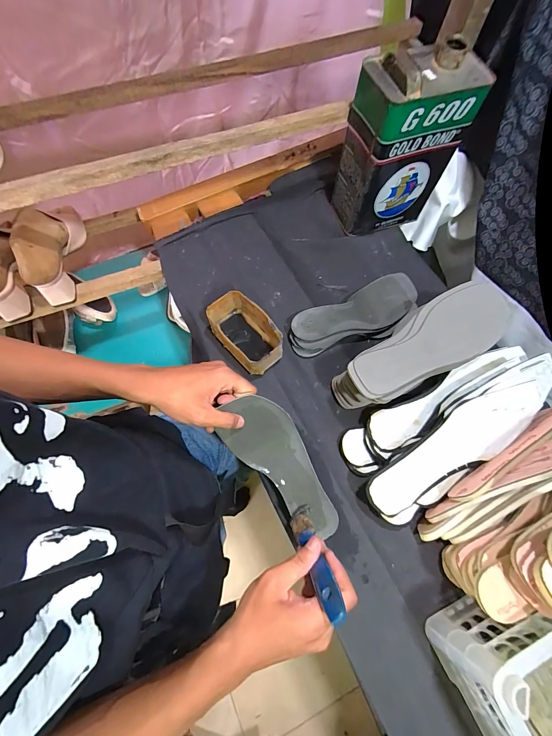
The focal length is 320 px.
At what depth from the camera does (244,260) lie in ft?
2.026

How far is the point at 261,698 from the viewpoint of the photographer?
1025 mm

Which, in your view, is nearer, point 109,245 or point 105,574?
point 105,574

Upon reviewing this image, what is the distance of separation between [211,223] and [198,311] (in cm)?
19.8

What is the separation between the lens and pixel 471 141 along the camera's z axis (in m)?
0.621

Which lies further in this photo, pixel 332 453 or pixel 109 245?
pixel 109 245

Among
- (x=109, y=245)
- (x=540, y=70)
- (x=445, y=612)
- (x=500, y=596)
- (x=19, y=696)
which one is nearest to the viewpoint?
(x=19, y=696)

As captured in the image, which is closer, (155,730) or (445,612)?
(155,730)

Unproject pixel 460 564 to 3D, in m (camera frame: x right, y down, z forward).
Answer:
(0.228, 0.243, 0.391)

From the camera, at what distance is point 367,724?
1004 mm

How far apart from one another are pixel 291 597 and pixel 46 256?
0.616 metres

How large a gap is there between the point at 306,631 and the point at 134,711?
0.163 m

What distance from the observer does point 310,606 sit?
291 mm

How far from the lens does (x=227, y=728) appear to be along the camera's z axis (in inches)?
39.11

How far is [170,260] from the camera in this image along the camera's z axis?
24.74 inches

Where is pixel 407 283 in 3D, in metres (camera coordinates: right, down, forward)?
(0.237, -0.152, 0.570)

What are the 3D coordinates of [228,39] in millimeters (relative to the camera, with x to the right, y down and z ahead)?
(-111, -771, 742)

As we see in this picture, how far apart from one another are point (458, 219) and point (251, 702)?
1527 mm

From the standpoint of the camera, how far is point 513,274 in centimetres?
60.7

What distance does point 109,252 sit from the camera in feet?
3.208

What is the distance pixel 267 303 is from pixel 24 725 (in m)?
0.528

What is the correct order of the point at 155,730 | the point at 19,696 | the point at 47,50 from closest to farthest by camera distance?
1. the point at 19,696
2. the point at 155,730
3. the point at 47,50

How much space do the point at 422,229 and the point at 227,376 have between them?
0.576 m
